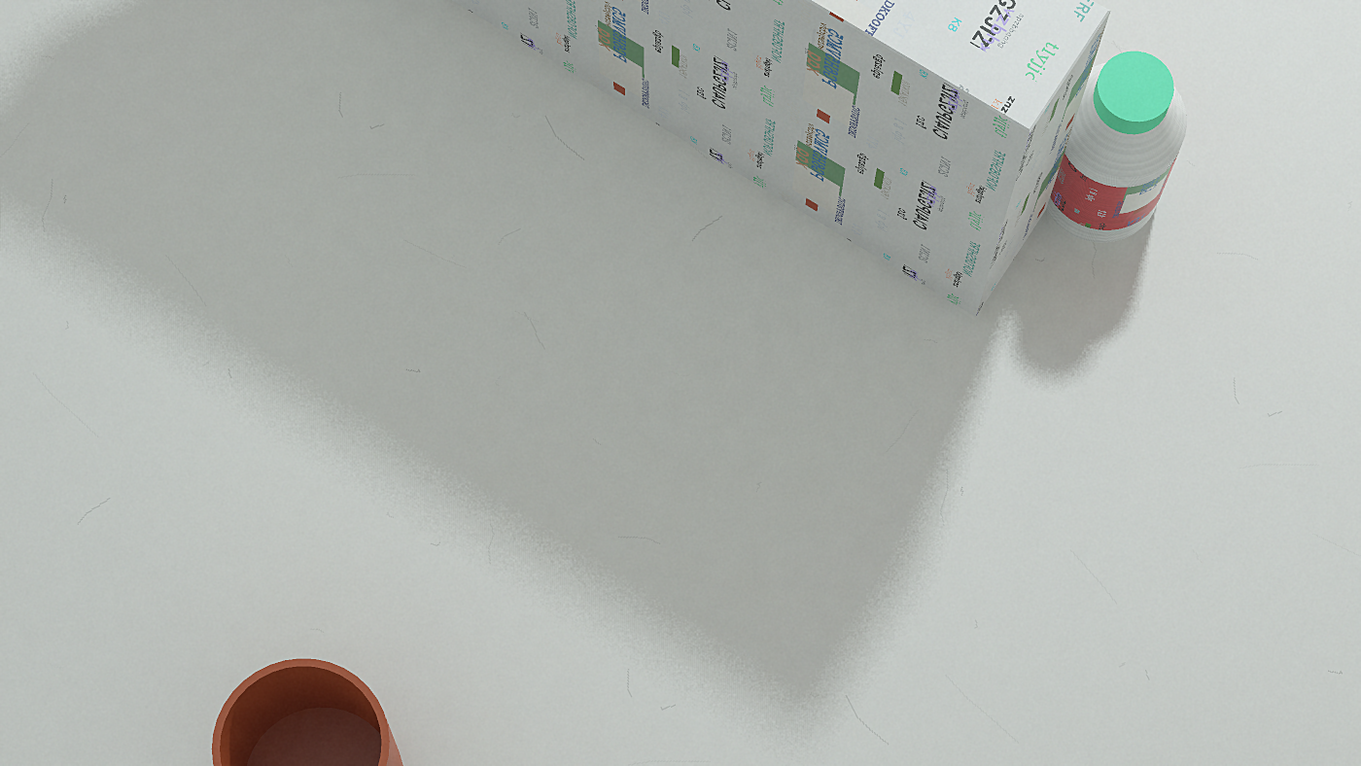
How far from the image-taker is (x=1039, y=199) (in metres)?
1.306

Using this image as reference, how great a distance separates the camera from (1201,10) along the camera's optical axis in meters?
1.382

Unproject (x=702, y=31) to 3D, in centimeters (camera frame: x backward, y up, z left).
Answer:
(-124.4, 13.6, -0.8)

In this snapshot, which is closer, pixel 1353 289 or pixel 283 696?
pixel 283 696

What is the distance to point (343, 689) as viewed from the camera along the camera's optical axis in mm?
1237

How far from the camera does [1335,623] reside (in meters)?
1.299

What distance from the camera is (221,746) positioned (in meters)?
1.204

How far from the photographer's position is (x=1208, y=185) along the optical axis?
1.357m

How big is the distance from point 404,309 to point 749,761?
23.8cm

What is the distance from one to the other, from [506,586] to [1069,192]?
0.281 metres

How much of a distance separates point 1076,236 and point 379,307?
294 mm

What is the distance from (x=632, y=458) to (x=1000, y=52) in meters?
0.260

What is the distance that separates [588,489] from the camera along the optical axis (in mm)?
1314

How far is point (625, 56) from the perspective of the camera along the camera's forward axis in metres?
1.316

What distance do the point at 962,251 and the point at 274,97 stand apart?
30.6 cm

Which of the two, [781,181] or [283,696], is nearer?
[283,696]

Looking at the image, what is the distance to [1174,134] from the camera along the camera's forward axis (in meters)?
1.276

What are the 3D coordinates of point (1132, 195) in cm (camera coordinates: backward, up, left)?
(-129.8, 7.6, -18.3)

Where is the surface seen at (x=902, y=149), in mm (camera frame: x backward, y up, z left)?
(-1228, 90, -85)

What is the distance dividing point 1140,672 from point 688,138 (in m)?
0.292
